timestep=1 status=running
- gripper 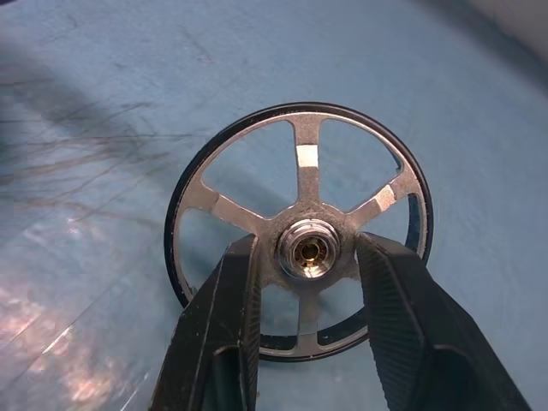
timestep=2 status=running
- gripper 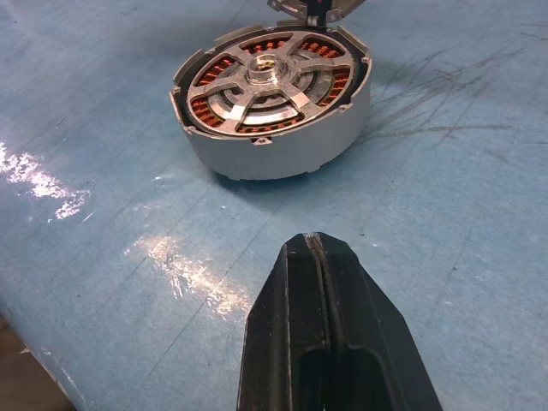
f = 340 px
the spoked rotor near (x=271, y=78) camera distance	15.4 centimeters
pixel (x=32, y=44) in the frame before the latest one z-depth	15.9 centimeters
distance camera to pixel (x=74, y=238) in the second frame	16.1 centimeters
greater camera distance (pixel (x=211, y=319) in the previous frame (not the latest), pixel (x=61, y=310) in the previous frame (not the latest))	Pixel (x=61, y=310) in the previous frame (not the latest)
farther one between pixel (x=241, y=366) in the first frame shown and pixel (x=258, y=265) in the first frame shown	Pixel (x=258, y=265) in the first frame shown
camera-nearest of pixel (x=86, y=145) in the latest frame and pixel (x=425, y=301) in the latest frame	Pixel (x=425, y=301) in the latest frame
